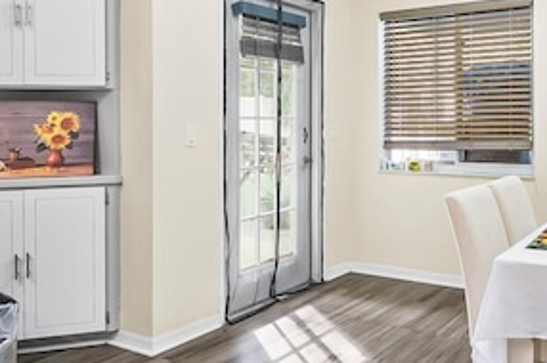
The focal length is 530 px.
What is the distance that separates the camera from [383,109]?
432 cm

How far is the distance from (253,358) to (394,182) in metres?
1.84

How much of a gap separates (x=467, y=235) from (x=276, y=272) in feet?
7.22

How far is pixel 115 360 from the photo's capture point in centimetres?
314

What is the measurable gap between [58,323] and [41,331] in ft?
0.27

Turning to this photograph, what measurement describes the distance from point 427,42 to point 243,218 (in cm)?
193

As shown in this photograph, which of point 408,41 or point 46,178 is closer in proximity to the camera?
point 46,178

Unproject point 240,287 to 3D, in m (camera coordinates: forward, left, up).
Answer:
(3.71, 0.17, -0.67)

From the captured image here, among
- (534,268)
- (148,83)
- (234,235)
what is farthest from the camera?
(234,235)

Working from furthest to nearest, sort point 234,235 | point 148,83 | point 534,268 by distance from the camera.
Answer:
point 234,235 > point 148,83 > point 534,268

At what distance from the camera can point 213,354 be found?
10.2 feet

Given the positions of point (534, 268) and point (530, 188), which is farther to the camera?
point (530, 188)

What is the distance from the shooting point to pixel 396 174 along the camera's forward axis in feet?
13.8

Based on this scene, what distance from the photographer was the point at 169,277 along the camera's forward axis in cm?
324

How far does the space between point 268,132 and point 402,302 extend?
4.96ft

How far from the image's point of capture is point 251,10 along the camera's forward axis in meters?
3.58

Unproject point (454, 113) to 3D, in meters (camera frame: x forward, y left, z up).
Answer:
(3.91, -1.40, 0.52)

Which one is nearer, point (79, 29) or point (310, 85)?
point (79, 29)

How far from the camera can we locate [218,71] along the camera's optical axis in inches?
133

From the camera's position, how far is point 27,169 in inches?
127

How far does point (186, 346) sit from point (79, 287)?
65 cm

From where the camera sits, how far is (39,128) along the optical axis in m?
3.26

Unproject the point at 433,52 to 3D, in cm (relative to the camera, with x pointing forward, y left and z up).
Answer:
(397, -126, 102)
